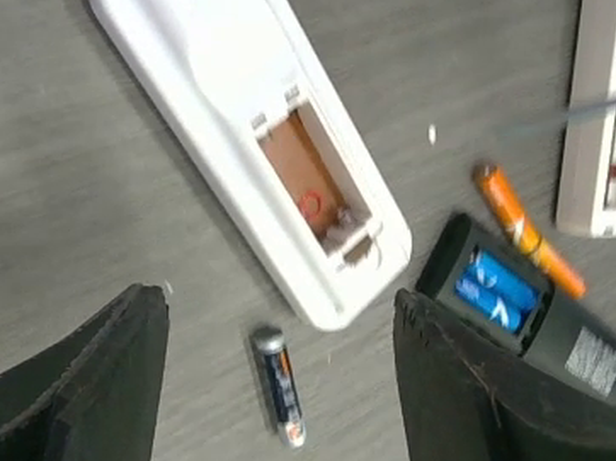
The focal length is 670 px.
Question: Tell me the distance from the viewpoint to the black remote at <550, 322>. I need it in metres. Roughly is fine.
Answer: Roughly 0.29 m from the viewpoint.

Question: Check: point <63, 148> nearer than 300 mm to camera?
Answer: Yes

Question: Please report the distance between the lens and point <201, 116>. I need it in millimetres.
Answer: Roughly 182 mm from the viewpoint.

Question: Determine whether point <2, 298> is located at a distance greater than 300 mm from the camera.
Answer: No

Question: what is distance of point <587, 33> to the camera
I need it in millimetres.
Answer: Roughly 279 mm.

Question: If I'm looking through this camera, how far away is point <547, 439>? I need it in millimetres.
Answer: Looks like 65 mm.

